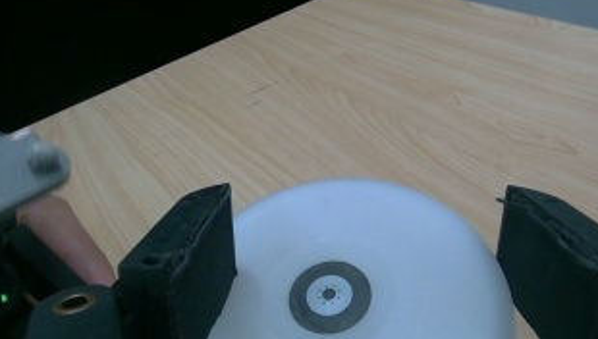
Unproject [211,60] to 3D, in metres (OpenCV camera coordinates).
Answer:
(-0.100, -0.126, 0.499)

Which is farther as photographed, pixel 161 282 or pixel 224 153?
pixel 224 153

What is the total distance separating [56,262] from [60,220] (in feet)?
0.114

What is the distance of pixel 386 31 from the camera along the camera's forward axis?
1.564ft

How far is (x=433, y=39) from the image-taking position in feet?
1.452

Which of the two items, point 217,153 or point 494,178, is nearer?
point 494,178

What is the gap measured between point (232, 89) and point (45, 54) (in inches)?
18.58

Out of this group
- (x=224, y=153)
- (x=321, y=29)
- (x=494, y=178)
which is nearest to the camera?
(x=494, y=178)

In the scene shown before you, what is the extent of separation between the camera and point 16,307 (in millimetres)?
118

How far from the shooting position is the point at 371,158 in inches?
12.33

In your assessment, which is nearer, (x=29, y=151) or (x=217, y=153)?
(x=29, y=151)

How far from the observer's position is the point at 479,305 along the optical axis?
0.078 metres

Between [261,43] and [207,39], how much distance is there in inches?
16.29

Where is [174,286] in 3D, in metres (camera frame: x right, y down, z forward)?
(-0.019, 0.018, 0.066)

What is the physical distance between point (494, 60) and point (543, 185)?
174 mm

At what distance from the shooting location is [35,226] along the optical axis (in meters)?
0.153

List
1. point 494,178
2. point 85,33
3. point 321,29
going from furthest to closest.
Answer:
point 85,33 > point 321,29 > point 494,178

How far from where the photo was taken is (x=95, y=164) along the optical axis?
37.8cm

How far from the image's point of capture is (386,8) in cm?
52.7

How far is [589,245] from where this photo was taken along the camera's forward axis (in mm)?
67

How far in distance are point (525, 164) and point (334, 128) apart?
15.0 cm

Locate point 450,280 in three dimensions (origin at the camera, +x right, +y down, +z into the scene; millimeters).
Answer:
(31, 22, 82)

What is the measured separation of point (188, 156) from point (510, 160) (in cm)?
25.3
